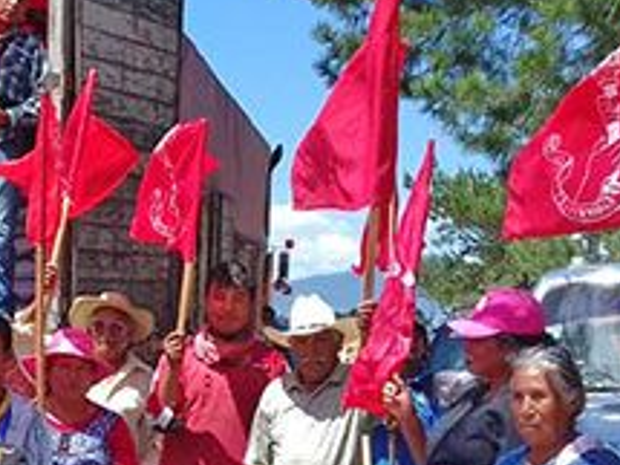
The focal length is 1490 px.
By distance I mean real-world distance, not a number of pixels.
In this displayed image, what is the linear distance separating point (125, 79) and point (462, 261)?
30216mm

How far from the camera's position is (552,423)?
4.37 m

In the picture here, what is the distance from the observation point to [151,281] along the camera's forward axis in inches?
327

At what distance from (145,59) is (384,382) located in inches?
130

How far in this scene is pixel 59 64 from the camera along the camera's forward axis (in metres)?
7.23

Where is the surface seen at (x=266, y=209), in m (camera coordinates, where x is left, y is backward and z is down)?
(0.48, -16.56, -0.25)

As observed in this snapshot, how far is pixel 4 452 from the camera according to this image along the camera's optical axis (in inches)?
173

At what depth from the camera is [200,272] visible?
10.2 m

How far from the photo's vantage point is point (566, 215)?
4886mm

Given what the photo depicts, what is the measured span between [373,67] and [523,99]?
9291 mm

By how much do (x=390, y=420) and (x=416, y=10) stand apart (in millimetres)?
10347

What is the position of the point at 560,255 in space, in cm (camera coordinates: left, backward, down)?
(-563, -3457, 55)

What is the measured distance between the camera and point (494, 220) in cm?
2306

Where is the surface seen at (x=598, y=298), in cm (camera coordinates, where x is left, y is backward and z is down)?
(-122, -653, 29)

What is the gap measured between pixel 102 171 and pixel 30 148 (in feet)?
3.99

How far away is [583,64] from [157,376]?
29.8 ft

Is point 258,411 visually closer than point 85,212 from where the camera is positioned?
Yes

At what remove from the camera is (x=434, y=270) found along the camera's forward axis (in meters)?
40.4

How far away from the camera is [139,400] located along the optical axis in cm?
617

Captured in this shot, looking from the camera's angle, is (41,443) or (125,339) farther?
(125,339)
